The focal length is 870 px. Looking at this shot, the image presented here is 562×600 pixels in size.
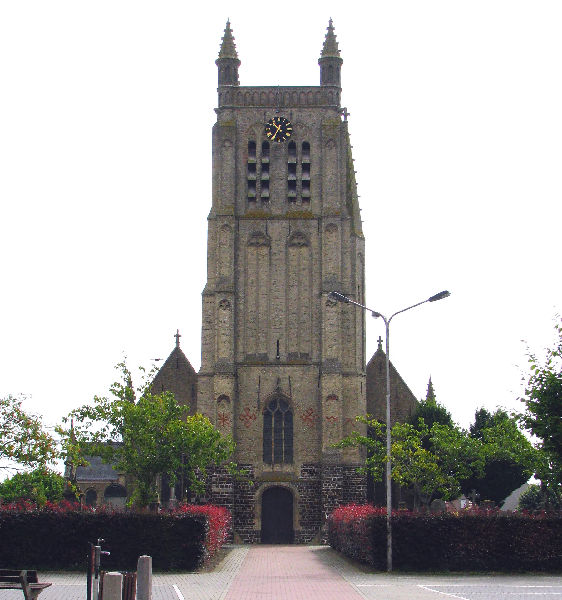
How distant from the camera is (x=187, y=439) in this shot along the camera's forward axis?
34.5 metres

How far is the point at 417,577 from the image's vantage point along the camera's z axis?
78.7 ft

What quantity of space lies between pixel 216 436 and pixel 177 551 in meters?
11.3

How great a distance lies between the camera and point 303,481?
1706 inches

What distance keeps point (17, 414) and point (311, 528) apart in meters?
18.4

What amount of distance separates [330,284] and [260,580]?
74.8 feet

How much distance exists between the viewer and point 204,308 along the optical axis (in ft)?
147

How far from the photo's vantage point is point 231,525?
41.8 m

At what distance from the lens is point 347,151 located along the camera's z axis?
161ft

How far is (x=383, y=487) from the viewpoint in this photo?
45.9 m

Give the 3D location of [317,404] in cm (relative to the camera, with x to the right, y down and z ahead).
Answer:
(182, 528, 4406)

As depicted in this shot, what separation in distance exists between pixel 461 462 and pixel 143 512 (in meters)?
17.8

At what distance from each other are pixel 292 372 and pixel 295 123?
13431 millimetres

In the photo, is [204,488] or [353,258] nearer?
[204,488]

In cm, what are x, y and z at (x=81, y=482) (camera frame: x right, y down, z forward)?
(-1506, 1374, 6569)

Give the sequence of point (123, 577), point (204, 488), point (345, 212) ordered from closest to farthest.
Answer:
1. point (123, 577)
2. point (204, 488)
3. point (345, 212)

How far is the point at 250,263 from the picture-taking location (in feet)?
149

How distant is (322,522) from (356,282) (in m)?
12.4

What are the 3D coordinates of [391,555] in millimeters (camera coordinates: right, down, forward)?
(3177, 7357, 25109)

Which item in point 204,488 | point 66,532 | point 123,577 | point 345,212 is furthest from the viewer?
point 345,212

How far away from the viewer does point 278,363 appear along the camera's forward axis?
1752 inches

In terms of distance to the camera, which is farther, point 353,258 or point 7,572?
point 353,258

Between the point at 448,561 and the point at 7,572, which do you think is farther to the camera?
the point at 448,561
